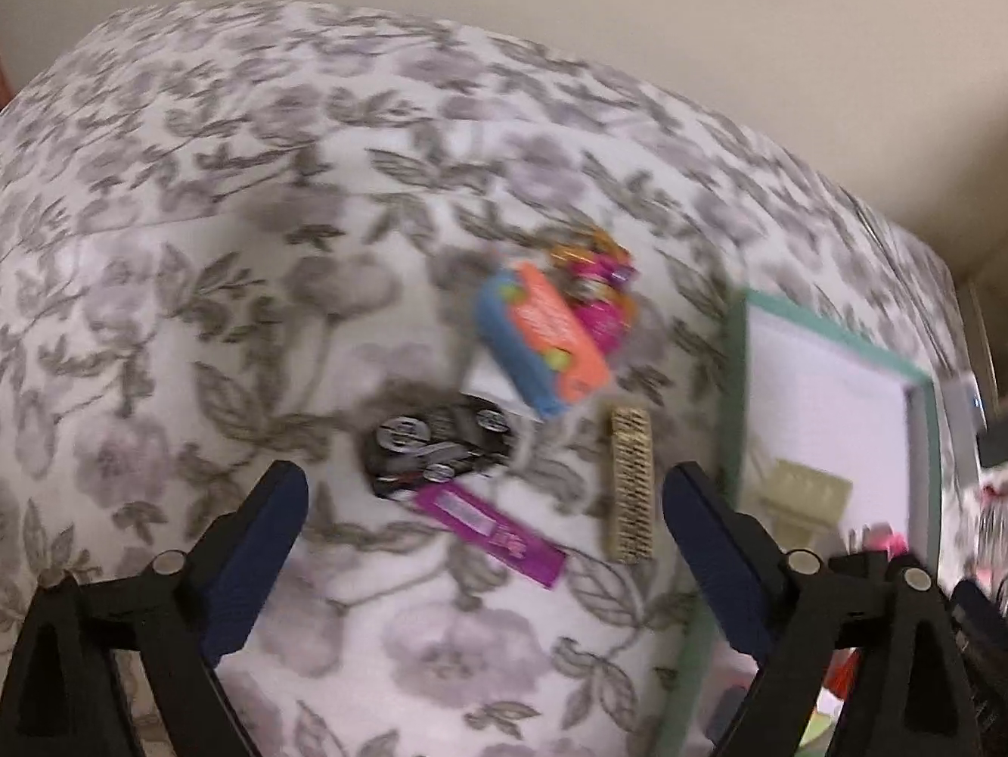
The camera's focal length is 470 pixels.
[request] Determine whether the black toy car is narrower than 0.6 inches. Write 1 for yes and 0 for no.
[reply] 0
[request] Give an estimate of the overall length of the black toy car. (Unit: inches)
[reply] 2.7 inches
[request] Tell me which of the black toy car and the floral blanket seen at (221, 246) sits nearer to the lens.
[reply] the black toy car
